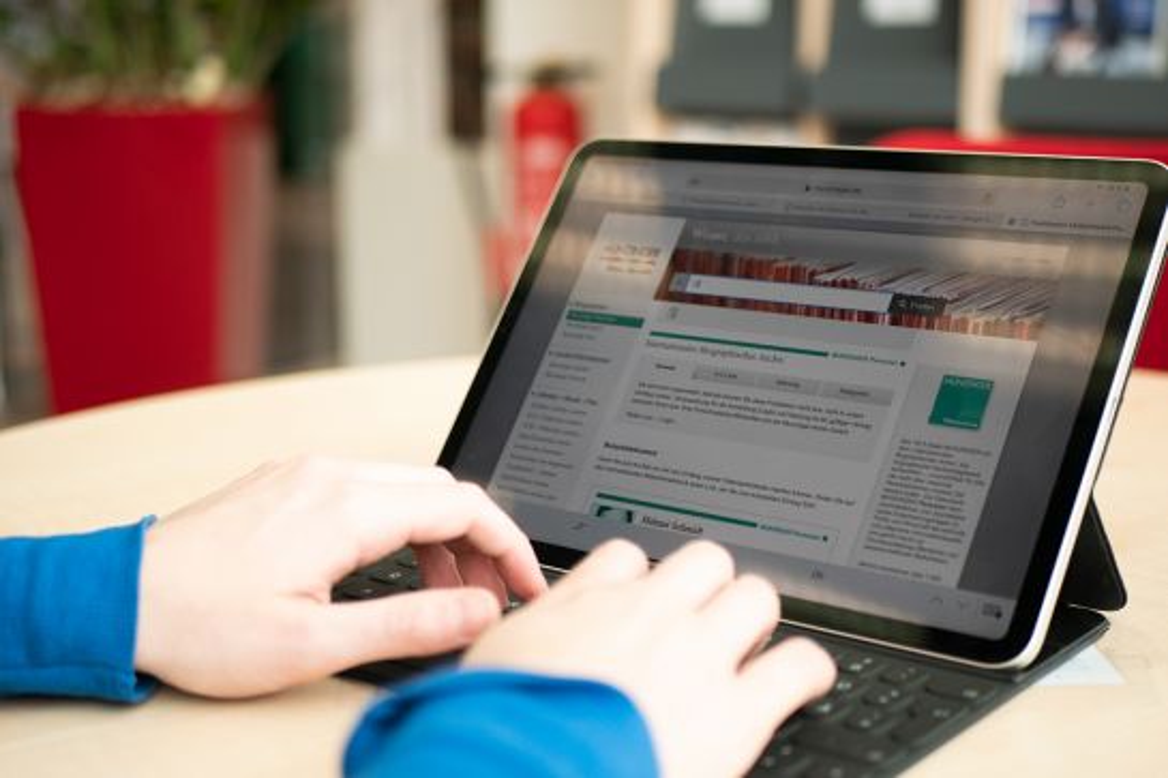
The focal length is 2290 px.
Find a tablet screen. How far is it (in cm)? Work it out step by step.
Position in the image: (804, 371)
Edge pixels: (483, 384), (1094, 358)
Size in the image = √((1094 - 483)² + (384 - 358)²) = 612 px
Real size ≈ 25.7 cm
Depth = focal length · real size / size in the image = 2290 · 25.7 / 612 = 96.2 cm
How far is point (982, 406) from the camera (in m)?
0.911
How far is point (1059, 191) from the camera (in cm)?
93.5
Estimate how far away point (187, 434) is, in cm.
129.5
